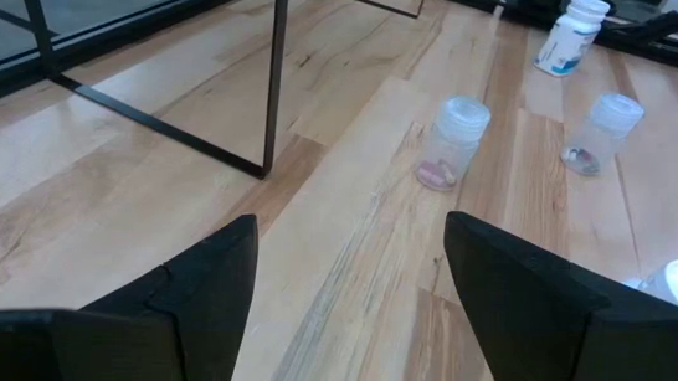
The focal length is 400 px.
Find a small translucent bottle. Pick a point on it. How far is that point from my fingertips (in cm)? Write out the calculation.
Where the fingertips would meet: pixel (351, 232), depth ≈ 11.0 cm
Small translucent bottle: pixel (463, 116), depth ≈ 26.0 cm
Ahead = object depth - fingertip depth = 26.0 - 11.0 = 15.0 cm
Right of the fingertips ≈ 8.7 cm
Down from the fingertips ≈ -4.9 cm
Total distance = √(ahead² + right² + down²) = √(15.0² + 8.7² + (-4.9)²) = 18.0 cm
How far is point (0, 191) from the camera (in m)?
0.231
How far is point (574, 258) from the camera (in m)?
0.260
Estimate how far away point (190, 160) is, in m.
0.276
